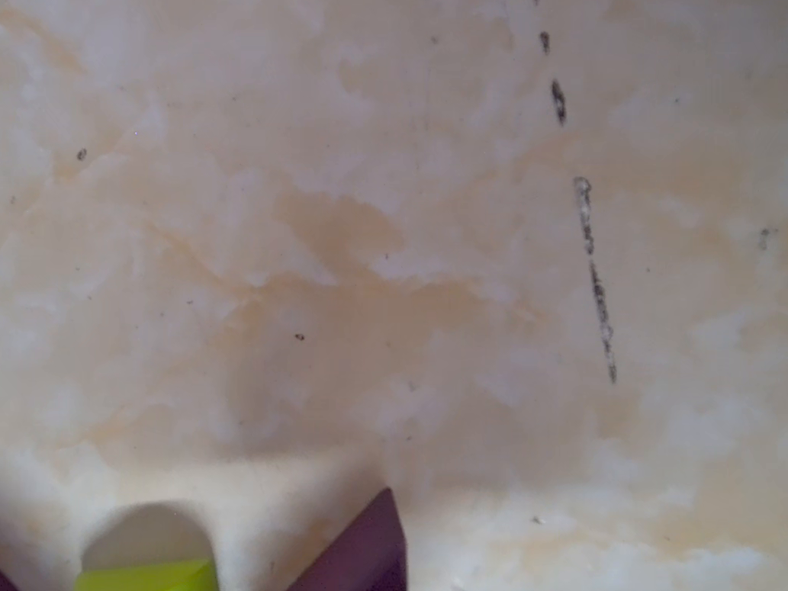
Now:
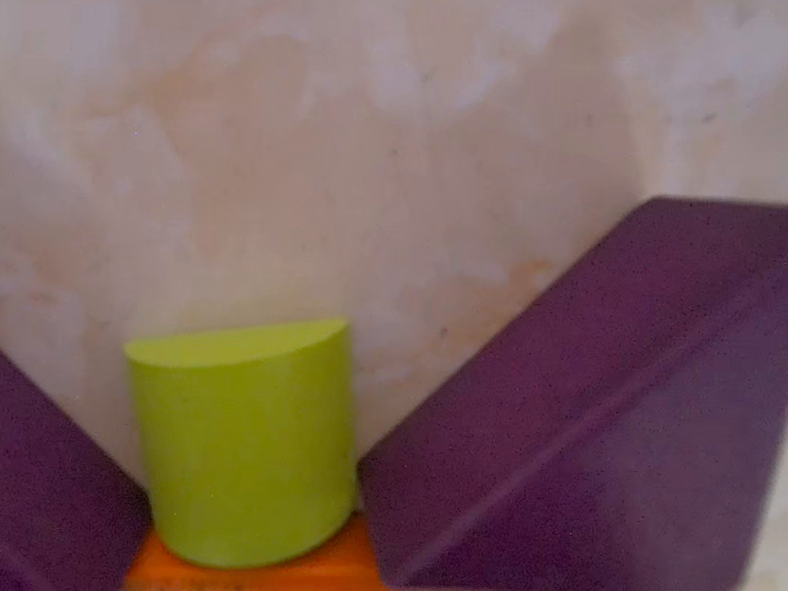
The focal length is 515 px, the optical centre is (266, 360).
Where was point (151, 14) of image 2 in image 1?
[90, 396]
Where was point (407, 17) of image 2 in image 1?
[227, 393]
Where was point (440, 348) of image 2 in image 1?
[271, 574]
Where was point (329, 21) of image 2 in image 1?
[185, 396]
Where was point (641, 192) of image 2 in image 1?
[381, 480]
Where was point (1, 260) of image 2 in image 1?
[8, 525]
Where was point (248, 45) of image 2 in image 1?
[142, 409]
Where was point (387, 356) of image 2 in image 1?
[239, 579]
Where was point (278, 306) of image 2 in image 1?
[169, 549]
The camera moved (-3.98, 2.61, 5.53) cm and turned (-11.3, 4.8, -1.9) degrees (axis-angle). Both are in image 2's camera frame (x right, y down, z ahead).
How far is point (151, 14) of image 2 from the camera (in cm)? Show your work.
Same point in image 1: (90, 396)
Lens distortion: small, but non-square pixels can throw off triangulation
Depth by eye ≈ 7.1 cm
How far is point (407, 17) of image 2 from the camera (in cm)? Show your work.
Same point in image 1: (227, 393)
Lens distortion: small, but non-square pixels can throw off triangulation
Depth by eye ≈ 7.1 cm
